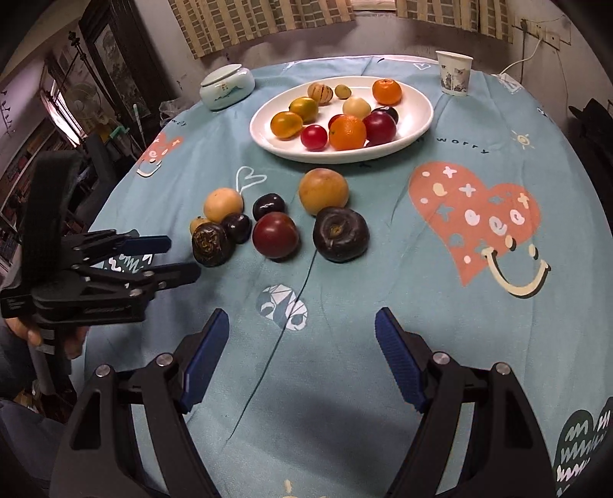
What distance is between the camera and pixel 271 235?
18.6 cm

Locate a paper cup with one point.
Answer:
(454, 73)

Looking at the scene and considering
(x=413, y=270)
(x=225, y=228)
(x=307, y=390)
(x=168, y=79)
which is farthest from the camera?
(x=168, y=79)

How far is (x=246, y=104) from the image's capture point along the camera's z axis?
423 millimetres

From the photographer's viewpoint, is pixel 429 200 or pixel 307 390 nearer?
pixel 307 390

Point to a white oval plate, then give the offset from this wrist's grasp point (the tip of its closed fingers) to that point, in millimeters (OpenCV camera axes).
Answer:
(264,142), offset (-49, -170, 138)

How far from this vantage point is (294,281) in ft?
0.639

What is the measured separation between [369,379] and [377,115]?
253mm

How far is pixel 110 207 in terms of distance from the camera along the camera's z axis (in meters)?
0.363

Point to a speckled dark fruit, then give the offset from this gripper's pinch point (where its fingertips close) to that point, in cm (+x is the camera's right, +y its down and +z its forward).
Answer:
(210,245), offset (-8.8, -4.1, 7.8)

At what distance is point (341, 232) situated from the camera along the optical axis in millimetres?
183

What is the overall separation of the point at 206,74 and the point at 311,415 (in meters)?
1.630

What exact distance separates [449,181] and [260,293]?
216mm

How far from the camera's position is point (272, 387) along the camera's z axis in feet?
0.497

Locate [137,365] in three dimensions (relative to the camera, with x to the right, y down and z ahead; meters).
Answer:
(-0.175, 0.121, 0.179)

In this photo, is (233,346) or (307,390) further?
(233,346)

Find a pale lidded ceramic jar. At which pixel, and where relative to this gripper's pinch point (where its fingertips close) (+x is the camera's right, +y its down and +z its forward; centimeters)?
(227, 86), offset (-16.8, -39.5, 27.6)

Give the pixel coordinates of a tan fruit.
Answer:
(323,192)

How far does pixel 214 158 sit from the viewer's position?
33.0 centimetres

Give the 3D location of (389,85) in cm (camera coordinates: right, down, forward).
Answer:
(12.5, -24.2, 26.6)

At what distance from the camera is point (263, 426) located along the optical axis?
13.5 cm

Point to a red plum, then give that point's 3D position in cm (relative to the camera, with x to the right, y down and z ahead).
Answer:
(275, 236), at (-2.3, -1.1, 18.6)

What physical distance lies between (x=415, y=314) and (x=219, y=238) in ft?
0.589
